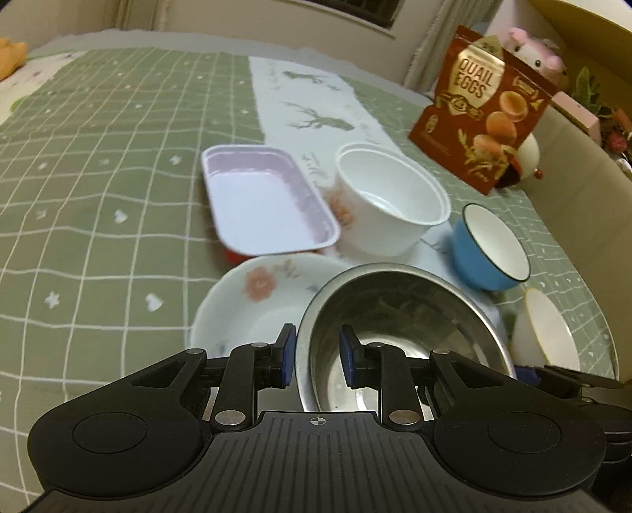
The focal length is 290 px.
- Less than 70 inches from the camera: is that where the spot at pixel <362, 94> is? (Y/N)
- Y
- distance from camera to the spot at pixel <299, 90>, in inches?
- Maybe 24.6 inches.
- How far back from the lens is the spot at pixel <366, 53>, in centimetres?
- That's 174.5 centimetres.
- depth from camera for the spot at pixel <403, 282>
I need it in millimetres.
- Estimated at 199 millimetres.
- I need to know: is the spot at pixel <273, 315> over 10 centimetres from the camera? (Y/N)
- Y
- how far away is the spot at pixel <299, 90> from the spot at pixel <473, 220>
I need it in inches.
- Looks like 19.6 inches.
